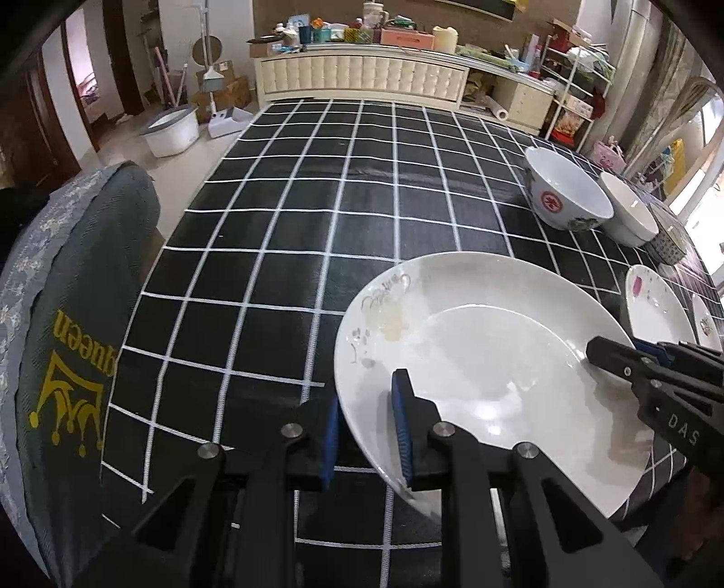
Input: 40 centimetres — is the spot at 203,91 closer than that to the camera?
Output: No.
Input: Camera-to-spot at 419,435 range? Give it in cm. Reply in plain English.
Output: Around 7.8 centimetres.
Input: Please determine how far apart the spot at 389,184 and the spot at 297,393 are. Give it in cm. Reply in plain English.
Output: ~20.1 centimetres
